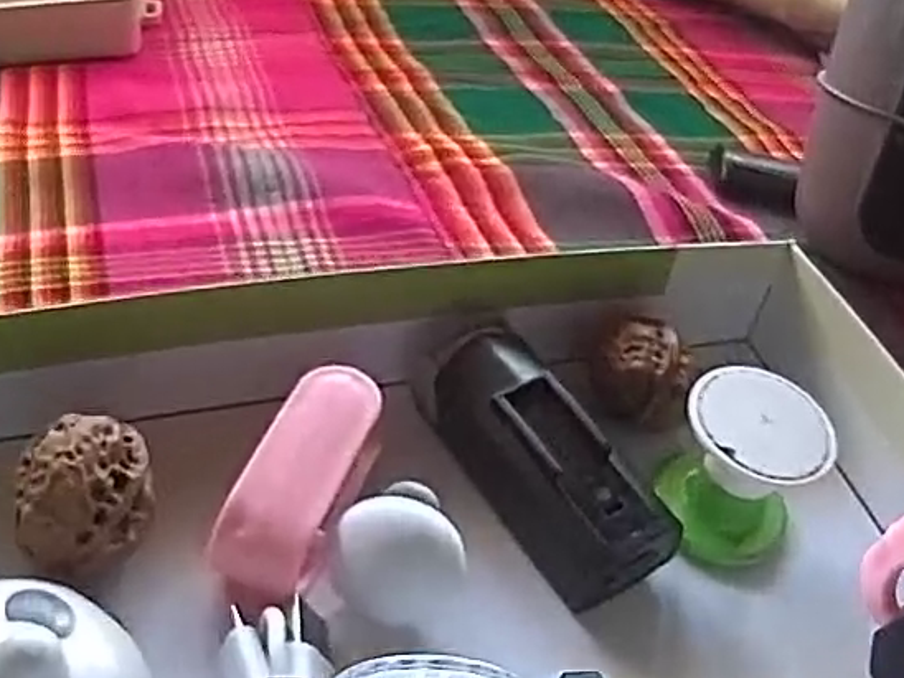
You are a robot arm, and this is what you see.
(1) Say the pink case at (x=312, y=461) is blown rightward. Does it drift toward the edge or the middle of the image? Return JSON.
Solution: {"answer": "the middle"}
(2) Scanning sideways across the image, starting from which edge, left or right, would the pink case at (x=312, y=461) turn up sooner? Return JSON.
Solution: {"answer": "left"}
